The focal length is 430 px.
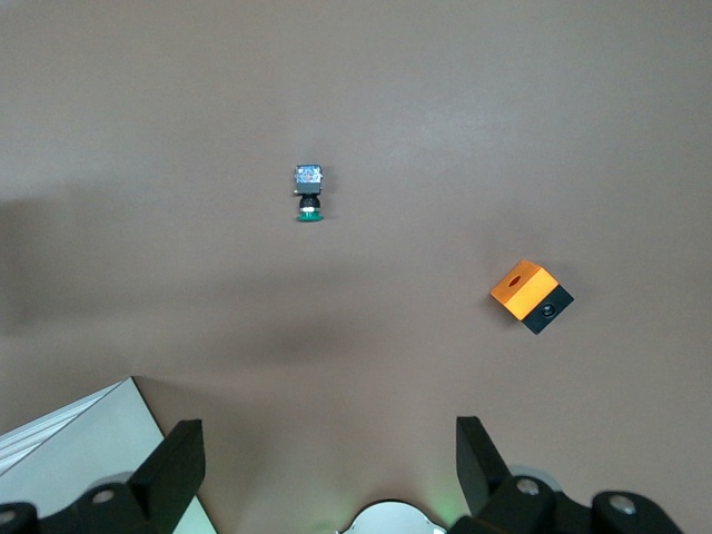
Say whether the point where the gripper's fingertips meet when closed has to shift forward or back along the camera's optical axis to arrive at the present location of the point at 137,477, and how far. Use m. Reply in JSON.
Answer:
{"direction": "back", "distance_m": 0.050}

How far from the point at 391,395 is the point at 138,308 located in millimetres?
425

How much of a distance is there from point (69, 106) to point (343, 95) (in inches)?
15.86

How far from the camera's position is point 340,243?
2.134ft

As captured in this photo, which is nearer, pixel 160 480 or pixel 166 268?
pixel 160 480

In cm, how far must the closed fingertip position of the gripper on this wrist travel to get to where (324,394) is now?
55.2

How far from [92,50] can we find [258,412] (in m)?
0.597

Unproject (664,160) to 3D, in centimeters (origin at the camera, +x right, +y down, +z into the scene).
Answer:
(44.0, -15.5, 61.3)

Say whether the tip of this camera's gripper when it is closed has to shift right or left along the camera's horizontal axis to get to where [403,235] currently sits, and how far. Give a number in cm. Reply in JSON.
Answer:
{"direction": "right", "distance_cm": 7.8}

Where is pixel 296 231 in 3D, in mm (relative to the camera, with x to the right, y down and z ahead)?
(-93, -55, 649)

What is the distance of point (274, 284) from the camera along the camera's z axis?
0.665 meters

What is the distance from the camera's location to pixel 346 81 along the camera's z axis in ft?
1.995

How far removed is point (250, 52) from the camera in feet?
1.985

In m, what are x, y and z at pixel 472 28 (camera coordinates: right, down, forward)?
(0.157, -0.332, 0.590)

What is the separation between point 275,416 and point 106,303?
1.067 feet

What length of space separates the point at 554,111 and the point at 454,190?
0.580 ft

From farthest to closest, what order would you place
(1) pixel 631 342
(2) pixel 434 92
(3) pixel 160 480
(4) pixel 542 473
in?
(4) pixel 542 473 → (1) pixel 631 342 → (2) pixel 434 92 → (3) pixel 160 480

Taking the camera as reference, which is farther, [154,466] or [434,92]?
[434,92]

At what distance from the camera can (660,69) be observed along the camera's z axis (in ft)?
1.941

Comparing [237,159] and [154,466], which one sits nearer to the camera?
[154,466]

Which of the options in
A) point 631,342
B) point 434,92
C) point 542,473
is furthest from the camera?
point 542,473

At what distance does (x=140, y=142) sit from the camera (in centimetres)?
63.3

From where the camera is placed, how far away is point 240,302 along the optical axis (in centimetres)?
67.2

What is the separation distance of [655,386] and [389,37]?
669 mm

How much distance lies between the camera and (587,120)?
60.7 cm

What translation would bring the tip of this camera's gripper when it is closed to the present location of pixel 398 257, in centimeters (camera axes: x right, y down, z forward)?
(7.2, -7.7, 48.8)

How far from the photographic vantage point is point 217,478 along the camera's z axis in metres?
0.728
